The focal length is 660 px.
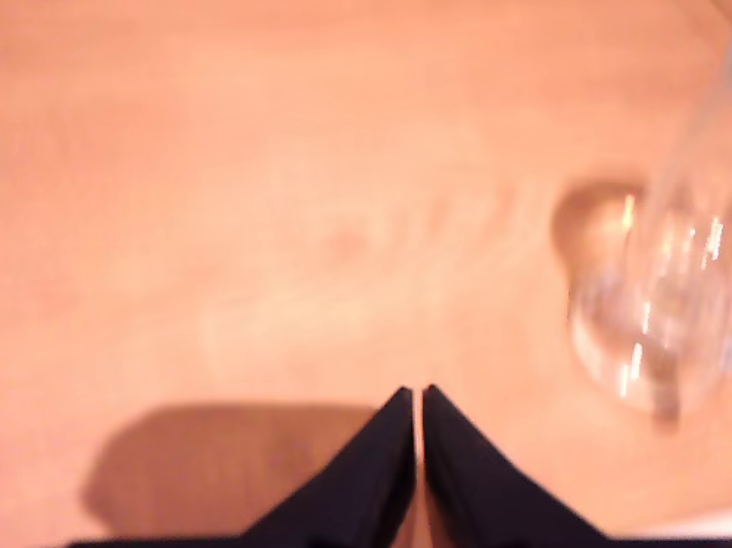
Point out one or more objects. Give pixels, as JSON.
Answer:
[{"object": "glass cups", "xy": [718, 299]}]

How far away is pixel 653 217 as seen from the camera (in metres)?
0.256

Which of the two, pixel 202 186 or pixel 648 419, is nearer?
pixel 648 419

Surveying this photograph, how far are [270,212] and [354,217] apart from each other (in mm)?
31

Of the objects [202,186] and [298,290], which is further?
[202,186]

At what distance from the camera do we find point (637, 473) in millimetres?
201

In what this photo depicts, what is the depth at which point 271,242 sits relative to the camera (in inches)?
9.38

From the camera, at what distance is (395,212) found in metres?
0.249

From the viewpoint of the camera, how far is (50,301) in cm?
22.0

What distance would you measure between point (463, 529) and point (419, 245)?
0.531ft

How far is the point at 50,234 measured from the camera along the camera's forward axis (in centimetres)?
23.4

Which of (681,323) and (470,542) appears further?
(681,323)

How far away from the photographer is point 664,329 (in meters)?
0.229

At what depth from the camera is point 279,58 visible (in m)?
0.291

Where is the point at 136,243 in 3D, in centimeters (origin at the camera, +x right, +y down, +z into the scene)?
(-7.9, -1.0, 23.4)

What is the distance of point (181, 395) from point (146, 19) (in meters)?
0.181

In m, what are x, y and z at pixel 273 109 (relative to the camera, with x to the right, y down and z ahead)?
(-0.038, -0.067, 0.274)

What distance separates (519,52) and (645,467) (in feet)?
0.633
